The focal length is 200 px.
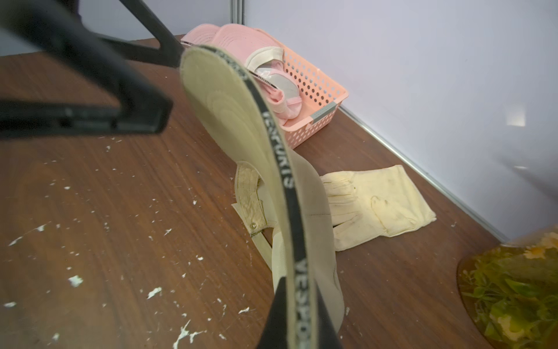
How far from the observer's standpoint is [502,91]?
1.077 feet

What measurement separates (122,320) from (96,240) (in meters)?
0.10

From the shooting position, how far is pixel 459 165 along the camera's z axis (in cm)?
41.3

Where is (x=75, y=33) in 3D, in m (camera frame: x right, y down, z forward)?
(-0.066, -0.041, 0.061)

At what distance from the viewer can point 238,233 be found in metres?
0.30

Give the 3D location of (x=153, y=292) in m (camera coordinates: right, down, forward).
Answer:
(-0.164, 0.132, 0.236)

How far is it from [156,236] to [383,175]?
43.9 cm

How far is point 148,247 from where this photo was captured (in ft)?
0.86

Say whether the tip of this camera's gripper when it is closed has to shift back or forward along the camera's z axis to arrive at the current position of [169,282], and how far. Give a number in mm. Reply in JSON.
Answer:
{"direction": "forward", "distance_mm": 150}

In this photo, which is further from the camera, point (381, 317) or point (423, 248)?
point (423, 248)

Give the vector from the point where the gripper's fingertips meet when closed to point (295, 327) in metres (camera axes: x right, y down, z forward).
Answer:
(0.001, -0.014, -0.045)

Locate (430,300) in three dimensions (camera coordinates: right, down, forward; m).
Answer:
(0.226, 0.186, 0.311)

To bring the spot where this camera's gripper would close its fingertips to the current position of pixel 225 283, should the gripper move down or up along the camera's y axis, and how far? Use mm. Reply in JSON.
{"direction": "down", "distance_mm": 83}

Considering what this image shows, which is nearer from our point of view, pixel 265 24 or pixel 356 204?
pixel 356 204

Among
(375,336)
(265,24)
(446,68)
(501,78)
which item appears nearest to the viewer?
(375,336)

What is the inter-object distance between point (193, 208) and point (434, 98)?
1.633 ft

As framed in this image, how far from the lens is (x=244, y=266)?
0.28 meters

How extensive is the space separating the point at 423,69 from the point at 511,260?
33.6cm

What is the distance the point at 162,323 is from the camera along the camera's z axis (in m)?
0.22

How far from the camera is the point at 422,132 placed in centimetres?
44.1

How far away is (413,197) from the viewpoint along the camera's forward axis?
421 mm

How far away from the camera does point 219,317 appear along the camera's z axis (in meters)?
0.24

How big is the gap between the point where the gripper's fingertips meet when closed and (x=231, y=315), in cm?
19.6

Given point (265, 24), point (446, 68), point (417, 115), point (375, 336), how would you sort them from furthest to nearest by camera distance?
1. point (265, 24)
2. point (417, 115)
3. point (446, 68)
4. point (375, 336)

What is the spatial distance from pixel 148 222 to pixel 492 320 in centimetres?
51.2

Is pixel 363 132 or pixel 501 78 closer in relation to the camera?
pixel 501 78

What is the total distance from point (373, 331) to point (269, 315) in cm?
27.6
